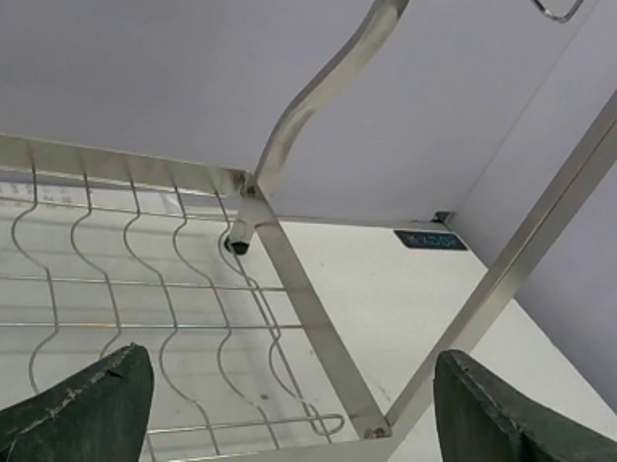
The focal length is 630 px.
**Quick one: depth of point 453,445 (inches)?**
4.8in.

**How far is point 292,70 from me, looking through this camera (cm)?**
62.0cm.

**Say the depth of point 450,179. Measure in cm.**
82.6cm.

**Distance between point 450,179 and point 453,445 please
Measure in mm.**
728mm.

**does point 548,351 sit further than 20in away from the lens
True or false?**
True.

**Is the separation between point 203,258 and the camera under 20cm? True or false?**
False.

